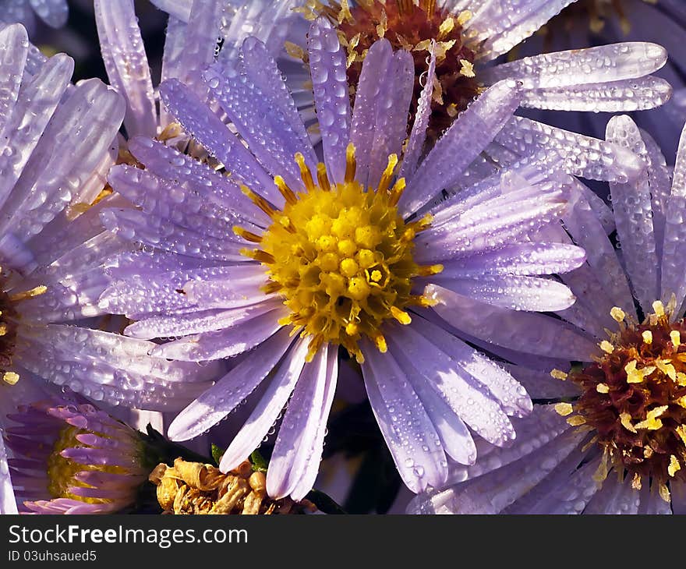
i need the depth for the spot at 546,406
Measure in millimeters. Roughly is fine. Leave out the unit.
89
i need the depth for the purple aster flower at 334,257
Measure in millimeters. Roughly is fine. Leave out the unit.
86
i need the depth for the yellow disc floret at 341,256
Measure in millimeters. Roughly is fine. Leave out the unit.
86
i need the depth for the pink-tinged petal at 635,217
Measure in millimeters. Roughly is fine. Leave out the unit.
90
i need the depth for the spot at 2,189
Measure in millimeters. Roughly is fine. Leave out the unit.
89
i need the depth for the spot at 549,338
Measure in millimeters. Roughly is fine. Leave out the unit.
87
